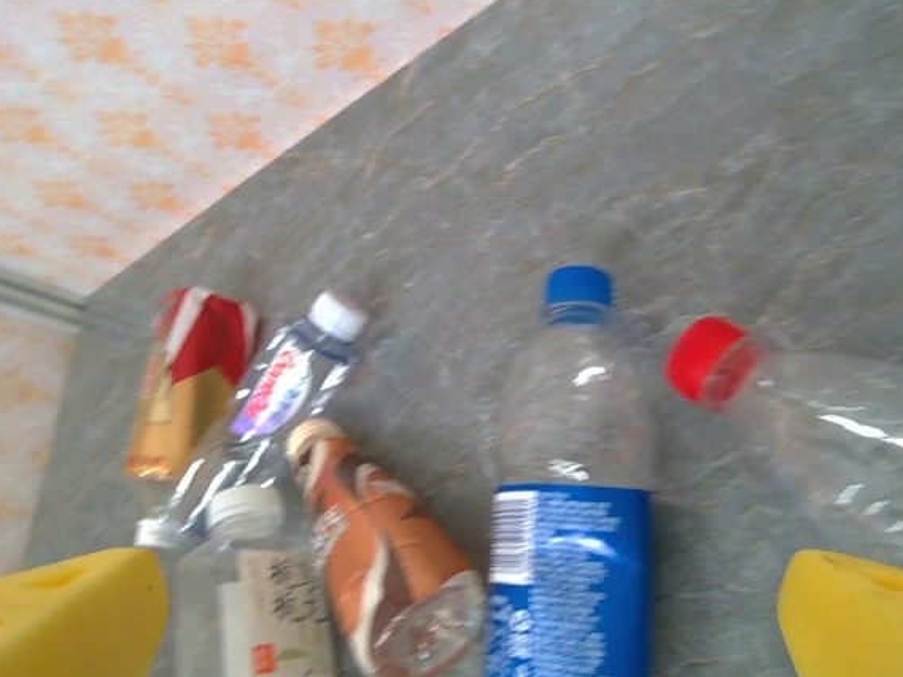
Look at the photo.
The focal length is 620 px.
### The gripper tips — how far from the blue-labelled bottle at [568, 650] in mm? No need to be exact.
134

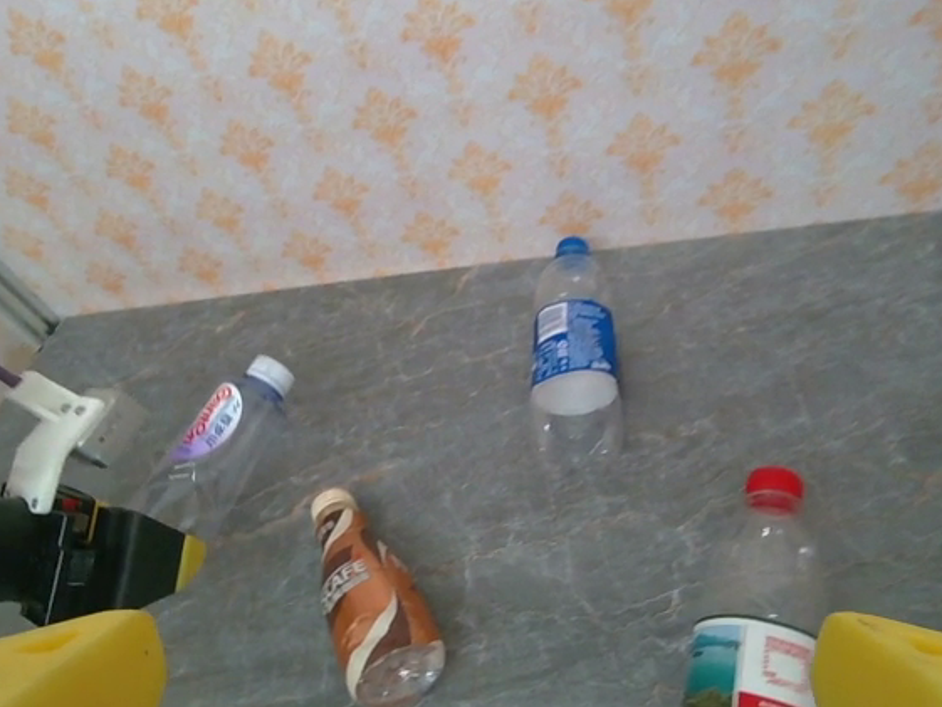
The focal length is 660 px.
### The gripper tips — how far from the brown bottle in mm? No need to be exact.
296

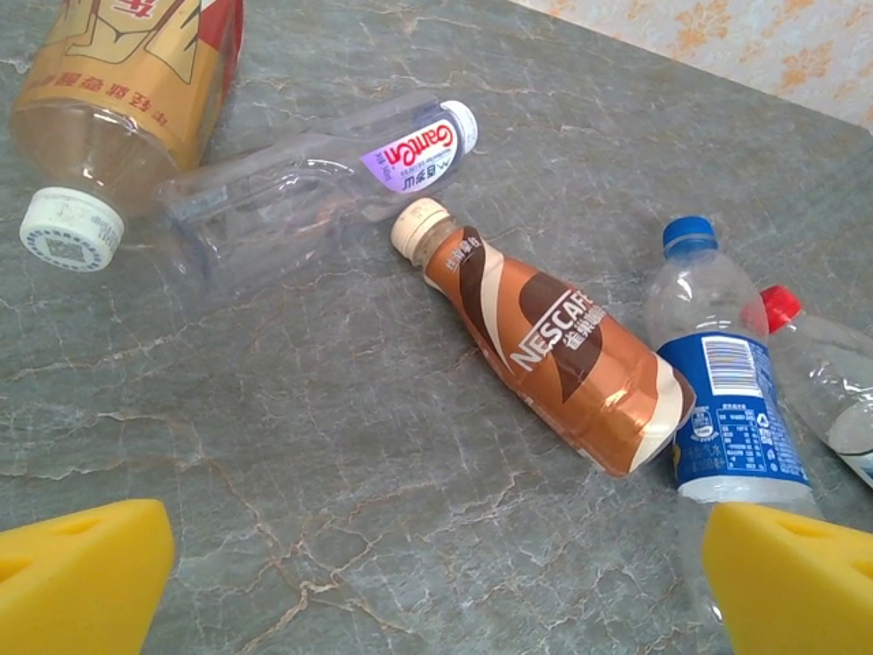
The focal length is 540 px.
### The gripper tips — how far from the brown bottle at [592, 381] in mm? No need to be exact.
151

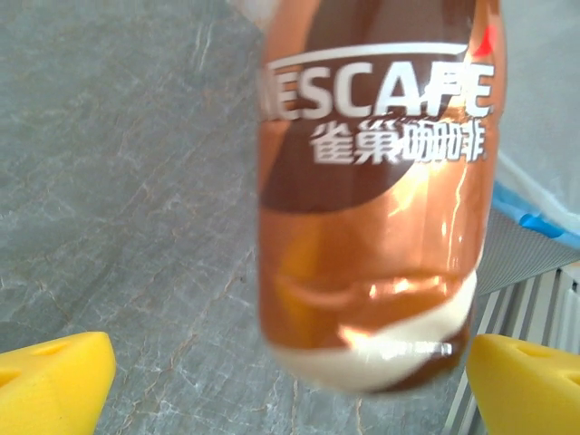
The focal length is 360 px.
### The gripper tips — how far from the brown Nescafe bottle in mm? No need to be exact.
67

